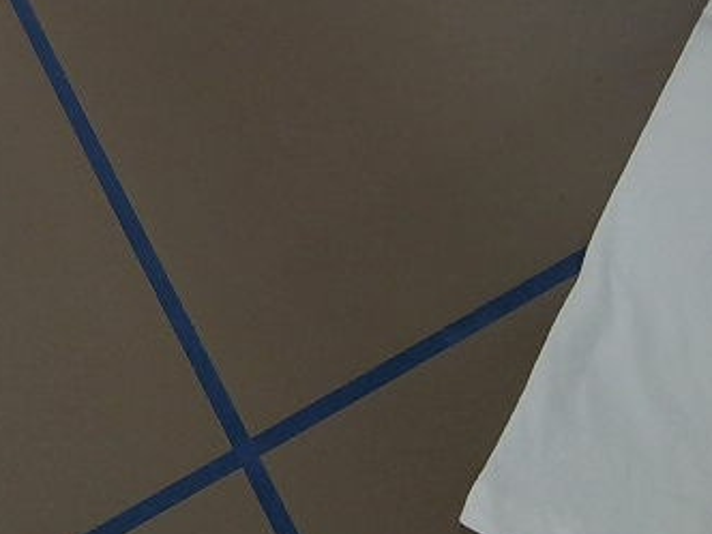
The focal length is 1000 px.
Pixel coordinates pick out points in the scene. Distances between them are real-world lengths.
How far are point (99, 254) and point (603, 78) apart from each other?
0.946 feet

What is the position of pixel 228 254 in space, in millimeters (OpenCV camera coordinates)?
(-69, -7, 533)

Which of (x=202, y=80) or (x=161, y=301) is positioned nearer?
(x=161, y=301)

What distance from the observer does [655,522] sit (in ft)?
1.540

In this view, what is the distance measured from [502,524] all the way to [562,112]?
215 mm

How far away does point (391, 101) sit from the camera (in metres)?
0.549

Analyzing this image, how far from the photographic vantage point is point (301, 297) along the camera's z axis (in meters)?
0.521

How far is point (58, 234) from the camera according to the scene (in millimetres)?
546

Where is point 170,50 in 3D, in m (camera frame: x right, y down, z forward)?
(-0.108, -0.127, 0.574)

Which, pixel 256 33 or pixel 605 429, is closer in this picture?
pixel 605 429

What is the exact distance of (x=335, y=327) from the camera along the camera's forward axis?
1.689 feet

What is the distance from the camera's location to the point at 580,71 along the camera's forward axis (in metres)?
0.542

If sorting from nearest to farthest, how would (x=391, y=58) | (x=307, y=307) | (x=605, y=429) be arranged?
(x=605, y=429), (x=307, y=307), (x=391, y=58)

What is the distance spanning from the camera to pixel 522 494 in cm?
48.0

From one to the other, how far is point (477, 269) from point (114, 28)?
10.21 inches

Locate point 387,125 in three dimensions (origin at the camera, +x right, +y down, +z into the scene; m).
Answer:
(0.017, -0.078, 0.545)

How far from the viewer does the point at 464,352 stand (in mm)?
504

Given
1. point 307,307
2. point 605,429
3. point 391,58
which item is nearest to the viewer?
point 605,429

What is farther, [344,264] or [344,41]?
[344,41]

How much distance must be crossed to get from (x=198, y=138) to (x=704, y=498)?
1.037 feet

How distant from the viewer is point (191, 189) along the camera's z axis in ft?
1.791

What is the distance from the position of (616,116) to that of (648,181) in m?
0.039

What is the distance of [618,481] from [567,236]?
4.81 inches
